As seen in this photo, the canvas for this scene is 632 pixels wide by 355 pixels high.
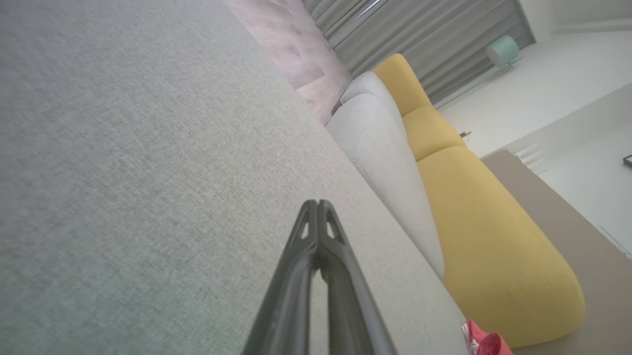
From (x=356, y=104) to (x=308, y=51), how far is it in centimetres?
123.8

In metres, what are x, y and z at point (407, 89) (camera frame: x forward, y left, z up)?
(2.534, -0.966, 1.046)

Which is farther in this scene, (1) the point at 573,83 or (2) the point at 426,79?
(2) the point at 426,79

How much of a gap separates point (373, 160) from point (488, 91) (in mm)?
2728

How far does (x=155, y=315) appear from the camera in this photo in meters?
0.113

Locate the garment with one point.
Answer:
[486, 343]

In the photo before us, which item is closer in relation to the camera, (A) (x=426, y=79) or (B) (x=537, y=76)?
(B) (x=537, y=76)

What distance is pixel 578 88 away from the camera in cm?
162.4

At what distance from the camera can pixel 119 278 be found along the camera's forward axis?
0.109 metres

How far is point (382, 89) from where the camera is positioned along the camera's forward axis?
2047 millimetres

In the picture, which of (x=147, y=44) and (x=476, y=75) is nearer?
(x=147, y=44)

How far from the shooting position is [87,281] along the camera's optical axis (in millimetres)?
100

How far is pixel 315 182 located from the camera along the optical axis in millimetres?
274

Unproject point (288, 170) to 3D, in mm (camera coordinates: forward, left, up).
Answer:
(244, 27, 18)

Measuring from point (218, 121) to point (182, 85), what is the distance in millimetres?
38

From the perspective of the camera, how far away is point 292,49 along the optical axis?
1.772 meters

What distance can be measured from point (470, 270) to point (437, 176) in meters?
0.696

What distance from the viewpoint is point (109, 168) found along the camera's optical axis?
4.89 inches
